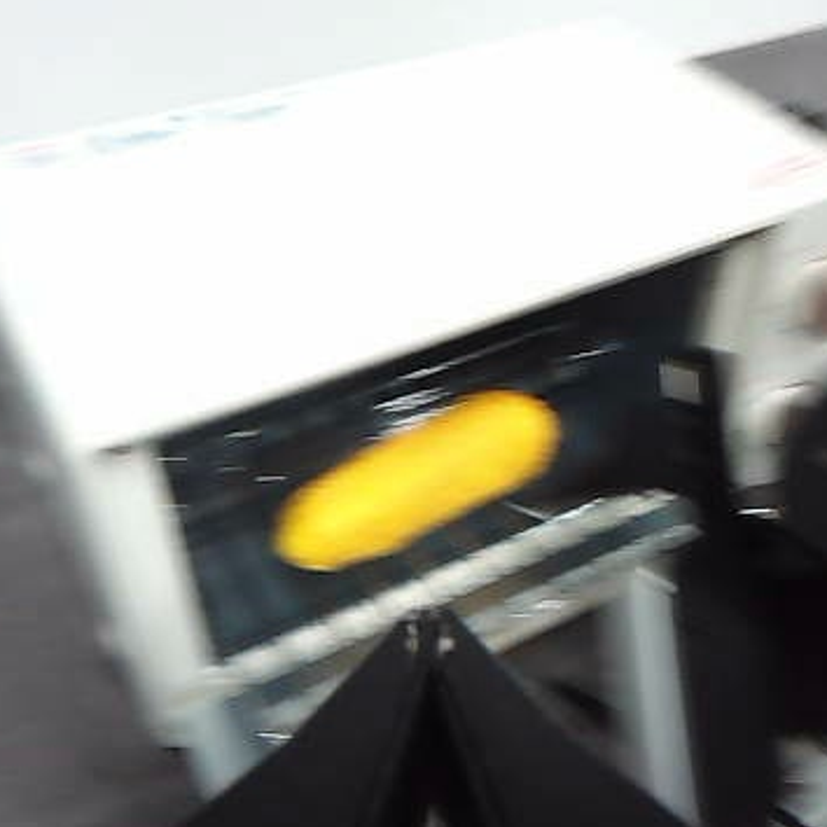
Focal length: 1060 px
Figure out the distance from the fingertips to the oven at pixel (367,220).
32.7 cm away.
